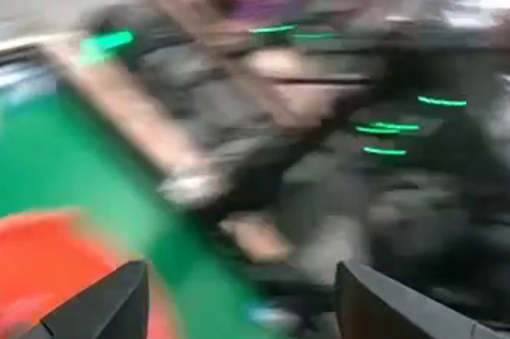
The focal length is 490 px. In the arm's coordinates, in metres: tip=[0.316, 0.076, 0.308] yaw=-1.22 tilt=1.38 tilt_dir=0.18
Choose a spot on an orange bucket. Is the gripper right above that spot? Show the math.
Orange bucket: at (27, 259)
Going straight down, the gripper lands: below the image
Gap right in the image ≈ -0.003 m
Gap up in the image ≈ 0.190 m
Image right, in the arm's axes = (cos(yaw), sin(yaw)) = (cos(-1.22), sin(-1.22)) = (0.344, -0.939)
Image up, in the arm's axes = (-sin(yaw), cos(yaw)) = (0.939, 0.344)
Move = gap right × image right + gap up × image up = -0.003 × (0.344, -0.939) + 0.190 × (0.939, 0.344) = (0.177, 0.068) m
New position = tip + move = (0.316, 0.076) + (0.177, 0.068) = (0.493, 0.144) m
Length of the move = √(0.177² + 0.068²) = 0.190 m
Lined up (within 0.02 m)? 0.190 ≥ 0.02, so no
